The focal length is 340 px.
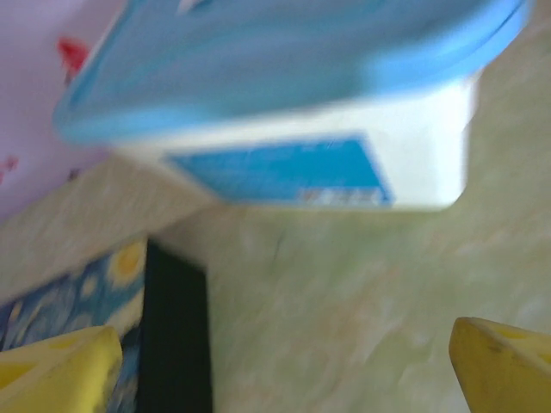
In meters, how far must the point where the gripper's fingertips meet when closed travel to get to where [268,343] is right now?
0.216

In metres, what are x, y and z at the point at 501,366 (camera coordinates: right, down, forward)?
(0.049, 0.035, 0.073)

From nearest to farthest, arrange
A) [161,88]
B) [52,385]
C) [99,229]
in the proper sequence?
[52,385] < [161,88] < [99,229]

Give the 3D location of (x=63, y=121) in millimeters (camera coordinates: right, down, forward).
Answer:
(-171, -68, 265)

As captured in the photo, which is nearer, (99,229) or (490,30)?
(490,30)

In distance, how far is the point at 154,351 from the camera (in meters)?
0.252

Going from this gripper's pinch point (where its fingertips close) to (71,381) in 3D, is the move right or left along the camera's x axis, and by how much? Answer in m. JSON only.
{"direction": "left", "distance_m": 0.048}

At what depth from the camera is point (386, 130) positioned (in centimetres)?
18.5

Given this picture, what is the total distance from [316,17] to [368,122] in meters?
0.059

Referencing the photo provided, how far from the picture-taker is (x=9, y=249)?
0.617 metres

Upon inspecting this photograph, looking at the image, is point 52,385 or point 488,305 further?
point 488,305

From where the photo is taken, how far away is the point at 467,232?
257 mm

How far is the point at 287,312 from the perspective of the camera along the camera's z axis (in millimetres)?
297

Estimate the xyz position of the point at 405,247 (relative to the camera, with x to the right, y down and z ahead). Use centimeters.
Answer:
(10.5, 3.3, 27.4)

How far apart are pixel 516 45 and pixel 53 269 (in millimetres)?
651

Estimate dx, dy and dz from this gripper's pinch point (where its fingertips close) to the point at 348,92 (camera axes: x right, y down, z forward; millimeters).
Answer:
(29, -86, 53)

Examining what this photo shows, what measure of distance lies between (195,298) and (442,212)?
0.773 ft

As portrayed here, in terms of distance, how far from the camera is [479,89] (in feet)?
1.011

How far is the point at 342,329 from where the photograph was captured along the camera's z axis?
26.7 centimetres

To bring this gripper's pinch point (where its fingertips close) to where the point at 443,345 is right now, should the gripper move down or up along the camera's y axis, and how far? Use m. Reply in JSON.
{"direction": "down", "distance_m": 0.060}

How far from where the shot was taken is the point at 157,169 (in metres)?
0.324

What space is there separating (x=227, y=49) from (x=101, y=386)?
0.171 m

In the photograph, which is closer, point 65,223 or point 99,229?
point 99,229

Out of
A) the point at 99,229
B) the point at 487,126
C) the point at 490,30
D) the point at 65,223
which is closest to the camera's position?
the point at 490,30

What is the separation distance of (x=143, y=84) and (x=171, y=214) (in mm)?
238

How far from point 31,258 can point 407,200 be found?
60.4cm

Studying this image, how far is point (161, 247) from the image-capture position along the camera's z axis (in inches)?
12.21
